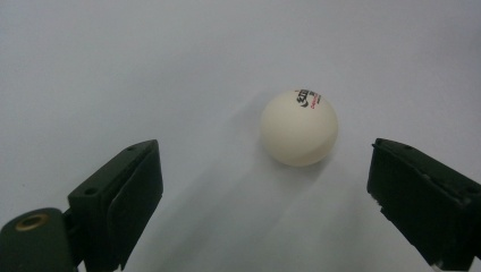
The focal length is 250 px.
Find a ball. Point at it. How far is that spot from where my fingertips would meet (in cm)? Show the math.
Where the fingertips would meet: pixel (263, 150), depth ≈ 11.2 cm
Ball: pixel (298, 128), depth ≈ 11.1 cm
Forward = object depth - fingertip depth = 11.1 - 11.2 = -0.1 cm
Right of the fingertips ≈ 1.6 cm
Down from the fingertips ≈ -1.0 cm
Total distance = √(forward² + right² + down²) = √((-0.1)² + 1.6² + (-1.0)²) = 1.9 cm
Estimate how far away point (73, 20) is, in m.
0.178
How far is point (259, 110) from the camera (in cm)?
15.5
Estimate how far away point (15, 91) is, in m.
0.145
